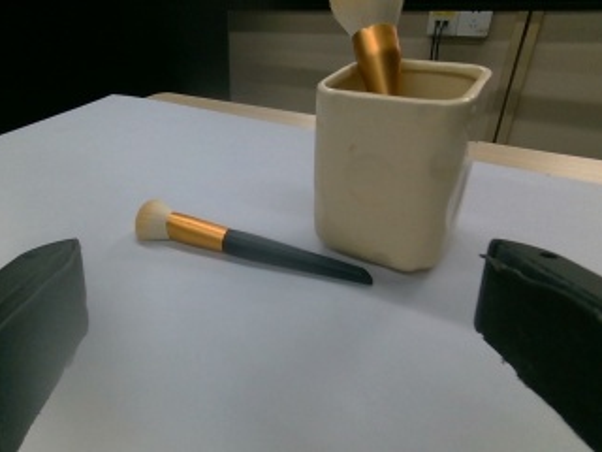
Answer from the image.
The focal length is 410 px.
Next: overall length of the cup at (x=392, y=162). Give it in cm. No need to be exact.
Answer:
13 cm
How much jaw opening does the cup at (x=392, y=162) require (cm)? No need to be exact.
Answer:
8 cm
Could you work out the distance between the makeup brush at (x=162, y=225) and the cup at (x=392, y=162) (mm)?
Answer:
160 mm
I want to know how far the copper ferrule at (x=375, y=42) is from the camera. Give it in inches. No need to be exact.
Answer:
10 in
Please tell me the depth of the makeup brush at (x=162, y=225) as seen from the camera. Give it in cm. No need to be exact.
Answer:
29 cm
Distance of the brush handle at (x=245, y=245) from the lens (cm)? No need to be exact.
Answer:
27 cm
